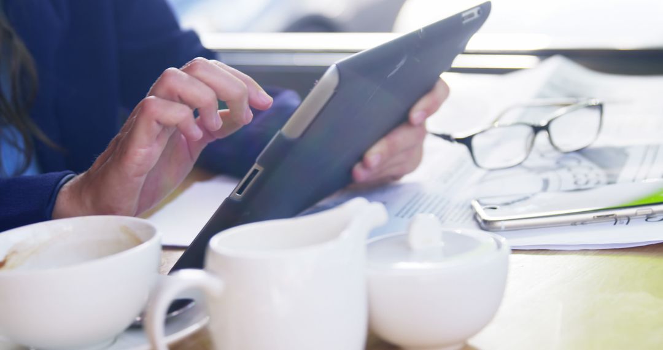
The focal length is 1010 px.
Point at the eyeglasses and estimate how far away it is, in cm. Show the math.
Location: (528, 124)
Opposite edges: (432, 134), (602, 113)
Apparent span = √((602 − 432)² + (134 − 113)²) = 171 px
Physical span ≈ 14.9 cm
Depth = focal length × physical span / apparent span = 1010 × 14.9 / 171 = 88.0 cm
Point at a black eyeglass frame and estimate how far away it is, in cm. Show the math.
Location: (535, 127)
Opposite edges: (429, 132), (603, 107)
Apparent span = √((603 − 429)² + (132 − 107)²) = 176 px
Physical span ≈ 15.0 cm
Depth = focal length × physical span / apparent span = 1010 × 15.0 / 176 = 86.1 cm
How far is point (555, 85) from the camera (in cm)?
96.2
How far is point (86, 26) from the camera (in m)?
0.97
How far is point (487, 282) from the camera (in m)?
0.49
